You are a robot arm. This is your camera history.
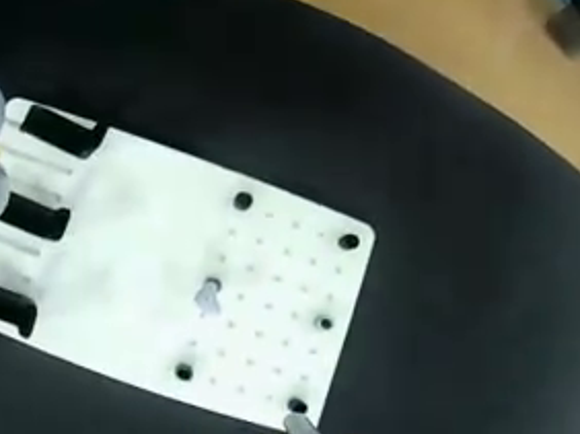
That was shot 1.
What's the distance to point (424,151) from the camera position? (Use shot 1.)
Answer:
36 centimeters
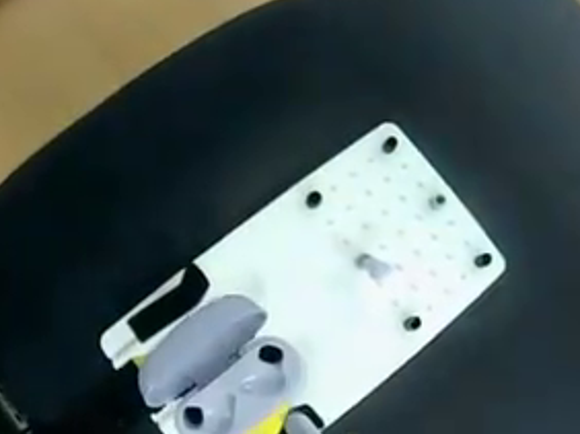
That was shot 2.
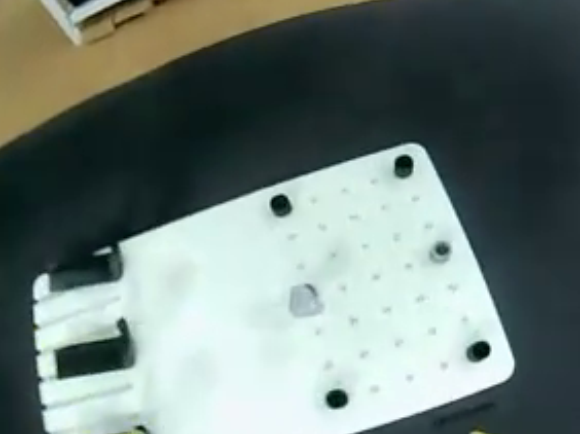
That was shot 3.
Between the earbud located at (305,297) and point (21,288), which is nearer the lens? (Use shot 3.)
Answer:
The earbud located at (305,297)
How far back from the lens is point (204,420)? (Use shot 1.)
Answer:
27 centimeters
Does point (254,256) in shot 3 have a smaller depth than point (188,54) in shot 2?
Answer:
Yes
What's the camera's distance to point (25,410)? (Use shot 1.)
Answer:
24 centimeters
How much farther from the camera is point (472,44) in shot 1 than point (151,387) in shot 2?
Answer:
128 centimeters
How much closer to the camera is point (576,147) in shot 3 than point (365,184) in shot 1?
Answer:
7 centimeters
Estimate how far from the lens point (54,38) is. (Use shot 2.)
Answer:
127 centimeters
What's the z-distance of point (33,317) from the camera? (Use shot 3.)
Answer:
29 centimeters
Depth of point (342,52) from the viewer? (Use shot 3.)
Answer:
34 centimeters
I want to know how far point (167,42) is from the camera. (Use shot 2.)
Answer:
126 centimeters
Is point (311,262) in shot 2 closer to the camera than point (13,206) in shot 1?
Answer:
No
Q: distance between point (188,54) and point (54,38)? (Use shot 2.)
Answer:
125 centimeters
